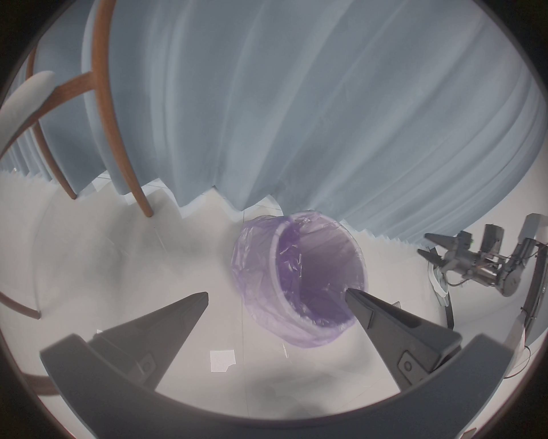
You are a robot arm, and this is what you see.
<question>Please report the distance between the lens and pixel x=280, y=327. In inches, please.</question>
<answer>roughly 7.9 in</answer>
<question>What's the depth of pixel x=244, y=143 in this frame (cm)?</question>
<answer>roughly 31.4 cm</answer>
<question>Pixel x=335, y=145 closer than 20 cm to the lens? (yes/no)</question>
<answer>no</answer>
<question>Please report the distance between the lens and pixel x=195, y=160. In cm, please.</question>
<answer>roughly 31.7 cm</answer>
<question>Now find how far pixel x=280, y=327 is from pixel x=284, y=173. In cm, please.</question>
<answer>roughly 42.8 cm</answer>
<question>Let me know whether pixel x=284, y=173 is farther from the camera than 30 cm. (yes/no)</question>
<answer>yes</answer>
